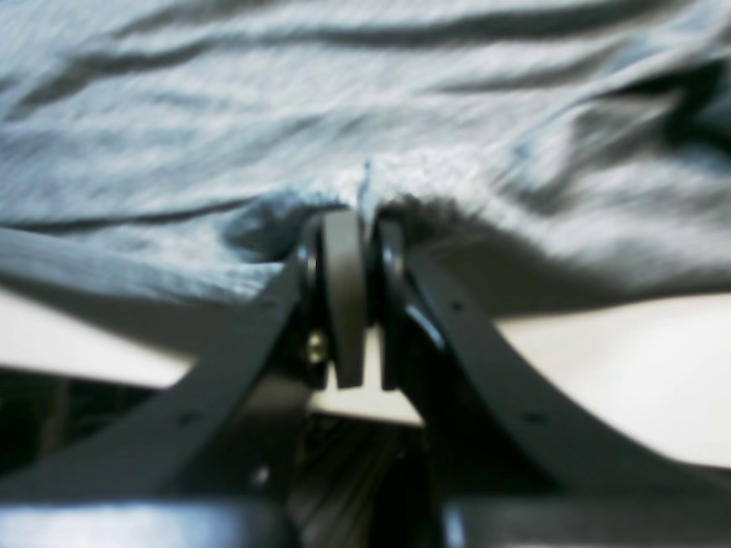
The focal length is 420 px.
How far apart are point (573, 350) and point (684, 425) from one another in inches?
1.82

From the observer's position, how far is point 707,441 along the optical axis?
147mm

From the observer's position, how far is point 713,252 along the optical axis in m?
0.140

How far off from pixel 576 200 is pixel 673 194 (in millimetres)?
34

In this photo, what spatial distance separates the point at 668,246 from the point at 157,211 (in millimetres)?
199

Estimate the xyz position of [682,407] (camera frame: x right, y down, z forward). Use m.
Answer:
(0.114, 0.048, 0.149)

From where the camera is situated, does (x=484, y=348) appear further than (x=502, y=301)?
No

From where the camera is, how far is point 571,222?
14.7 cm

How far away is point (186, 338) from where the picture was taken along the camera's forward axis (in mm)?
177

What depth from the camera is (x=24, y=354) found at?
206 mm

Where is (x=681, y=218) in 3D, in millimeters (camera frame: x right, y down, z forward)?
(111, -20, 145)

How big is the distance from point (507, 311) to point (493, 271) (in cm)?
1.6

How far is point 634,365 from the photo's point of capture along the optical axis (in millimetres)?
153

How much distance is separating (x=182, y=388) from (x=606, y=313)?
14.4 centimetres

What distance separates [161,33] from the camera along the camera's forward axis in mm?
193

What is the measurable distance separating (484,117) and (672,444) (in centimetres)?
13.9

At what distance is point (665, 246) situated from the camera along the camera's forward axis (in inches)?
5.60

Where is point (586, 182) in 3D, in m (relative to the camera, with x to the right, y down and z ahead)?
(0.080, -0.033, 0.150)

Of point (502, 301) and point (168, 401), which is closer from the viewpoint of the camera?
point (168, 401)

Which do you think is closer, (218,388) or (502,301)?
(218,388)

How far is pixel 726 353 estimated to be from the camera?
14.9cm
